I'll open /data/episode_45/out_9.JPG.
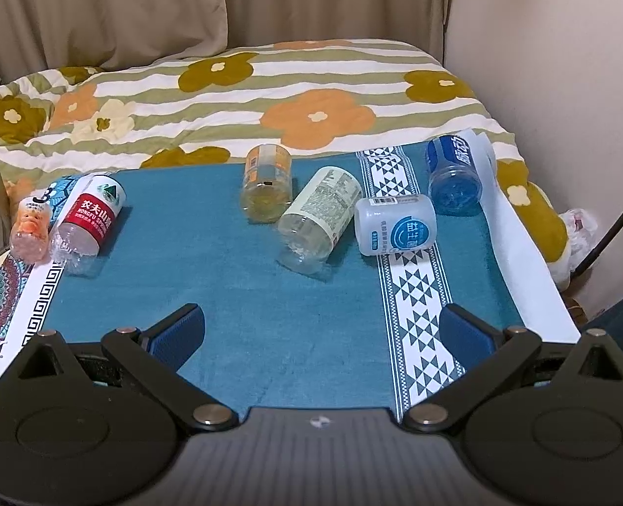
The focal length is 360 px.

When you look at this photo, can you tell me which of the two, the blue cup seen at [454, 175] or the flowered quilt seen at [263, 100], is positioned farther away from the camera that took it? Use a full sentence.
Given the blue cup seen at [454, 175] and the flowered quilt seen at [263, 100], the farther one from the lens is the flowered quilt.
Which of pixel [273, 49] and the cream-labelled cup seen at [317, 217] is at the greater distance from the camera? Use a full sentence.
As for pixel [273, 49] and the cream-labelled cup seen at [317, 217], the farther away is pixel [273, 49].
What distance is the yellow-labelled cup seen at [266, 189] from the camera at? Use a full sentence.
The yellow-labelled cup seen at [266, 189] lies at roughly 390 millimetres from the camera.
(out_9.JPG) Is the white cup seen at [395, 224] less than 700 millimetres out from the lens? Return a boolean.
true
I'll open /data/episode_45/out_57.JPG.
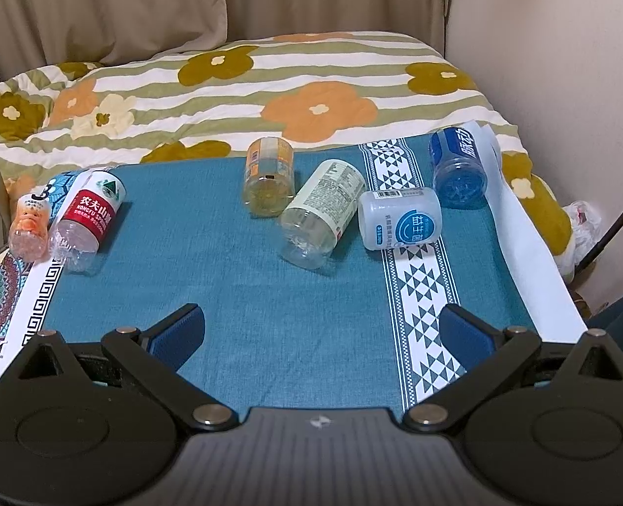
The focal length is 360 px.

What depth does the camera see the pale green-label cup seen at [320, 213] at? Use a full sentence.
The pale green-label cup seen at [320, 213] has a depth from the camera of 339 millimetres.
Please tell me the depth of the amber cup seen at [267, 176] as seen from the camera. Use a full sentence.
The range from the camera to the amber cup seen at [267, 176] is 379 millimetres.
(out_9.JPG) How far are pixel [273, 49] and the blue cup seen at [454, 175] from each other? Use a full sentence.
In the real scene, pixel [273, 49] and the blue cup seen at [454, 175] are separated by 1054 millimetres, point to point.
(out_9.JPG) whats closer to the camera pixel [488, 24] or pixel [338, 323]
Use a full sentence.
Out of pixel [488, 24] and pixel [338, 323], closest to the camera is pixel [338, 323].
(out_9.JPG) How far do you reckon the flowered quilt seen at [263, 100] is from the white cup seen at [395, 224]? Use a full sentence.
The real-world distance between the flowered quilt seen at [263, 100] and the white cup seen at [395, 224] is approximately 756 millimetres.
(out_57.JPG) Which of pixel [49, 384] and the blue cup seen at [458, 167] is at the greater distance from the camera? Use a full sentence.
Looking at pixel [49, 384] and the blue cup seen at [458, 167], the one further back is the blue cup seen at [458, 167].
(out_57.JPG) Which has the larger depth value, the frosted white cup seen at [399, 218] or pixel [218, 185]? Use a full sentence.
Comparing how far the frosted white cup seen at [399, 218] and pixel [218, 185] are from the camera, the farther is pixel [218, 185].
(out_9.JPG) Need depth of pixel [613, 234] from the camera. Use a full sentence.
The estimated depth of pixel [613, 234] from the camera is 461 millimetres.
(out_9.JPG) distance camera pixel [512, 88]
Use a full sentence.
Pixel [512, 88] lies at roughly 903 millimetres from the camera.
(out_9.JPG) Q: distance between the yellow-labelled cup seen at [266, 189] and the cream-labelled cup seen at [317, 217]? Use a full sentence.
The actual distance between the yellow-labelled cup seen at [266, 189] and the cream-labelled cup seen at [317, 217] is close to 77 millimetres.
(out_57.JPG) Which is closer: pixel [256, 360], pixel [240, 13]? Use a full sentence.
Of pixel [256, 360] and pixel [240, 13], the lower depth value goes to pixel [256, 360].
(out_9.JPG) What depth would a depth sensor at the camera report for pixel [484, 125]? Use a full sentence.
The z-distance from the camera to pixel [484, 125] is 765 millimetres.
